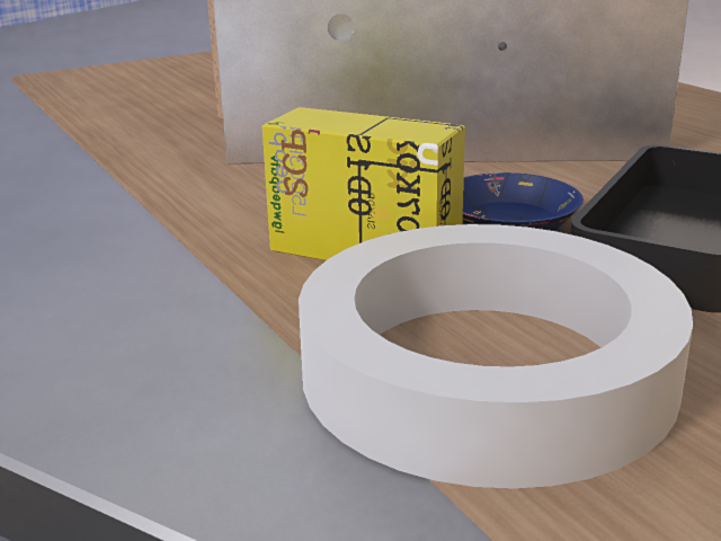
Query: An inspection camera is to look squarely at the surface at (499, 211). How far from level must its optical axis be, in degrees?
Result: 90
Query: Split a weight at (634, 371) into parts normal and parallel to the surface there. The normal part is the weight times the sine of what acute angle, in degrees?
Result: 90
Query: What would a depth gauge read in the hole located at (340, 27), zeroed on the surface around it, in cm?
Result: 0.5
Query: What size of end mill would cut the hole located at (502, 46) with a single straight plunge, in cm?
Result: 0.4
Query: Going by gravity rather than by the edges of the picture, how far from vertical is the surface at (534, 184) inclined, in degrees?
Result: 37
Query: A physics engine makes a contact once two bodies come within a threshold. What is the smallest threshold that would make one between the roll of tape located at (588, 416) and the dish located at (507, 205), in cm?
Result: 3.0
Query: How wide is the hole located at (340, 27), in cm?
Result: 1.2
